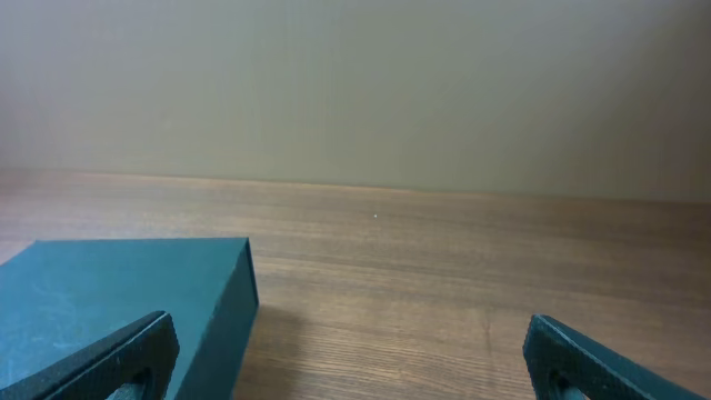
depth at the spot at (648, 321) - 14 inches.
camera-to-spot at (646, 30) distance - 19 inches.
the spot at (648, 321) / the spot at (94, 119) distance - 35 inches.
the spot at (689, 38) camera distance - 19 inches.
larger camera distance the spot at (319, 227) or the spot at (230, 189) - The spot at (230, 189).
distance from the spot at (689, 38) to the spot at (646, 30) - 2 inches.
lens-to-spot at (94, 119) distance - 26 inches.
